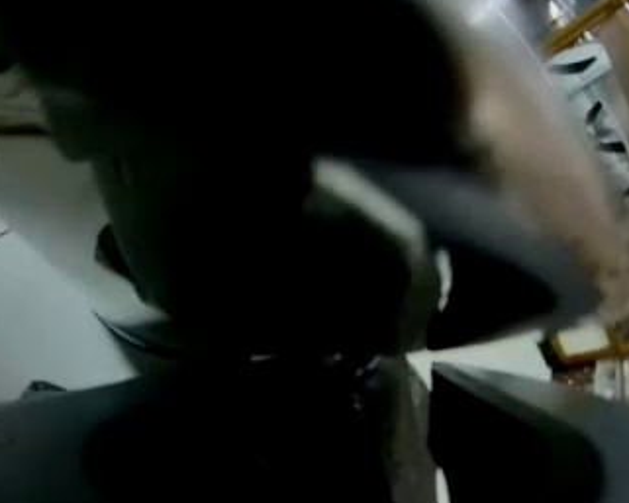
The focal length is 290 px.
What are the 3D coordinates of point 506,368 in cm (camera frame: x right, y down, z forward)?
(37.5, 24.3, 50.4)

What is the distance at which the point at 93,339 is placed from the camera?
218 millimetres

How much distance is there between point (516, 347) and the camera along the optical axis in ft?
1.791

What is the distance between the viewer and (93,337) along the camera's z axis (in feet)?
0.719

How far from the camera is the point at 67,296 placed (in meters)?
0.219

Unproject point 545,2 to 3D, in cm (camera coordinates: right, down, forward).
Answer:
(333.5, -356.6, 264.8)

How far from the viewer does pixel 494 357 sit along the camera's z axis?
492mm

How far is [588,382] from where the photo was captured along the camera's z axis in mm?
505

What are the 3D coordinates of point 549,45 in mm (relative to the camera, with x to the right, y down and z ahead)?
(390, -337, 334)

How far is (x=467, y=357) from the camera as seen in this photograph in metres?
0.447

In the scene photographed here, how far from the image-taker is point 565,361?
1.842ft

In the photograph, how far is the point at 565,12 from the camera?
2546mm
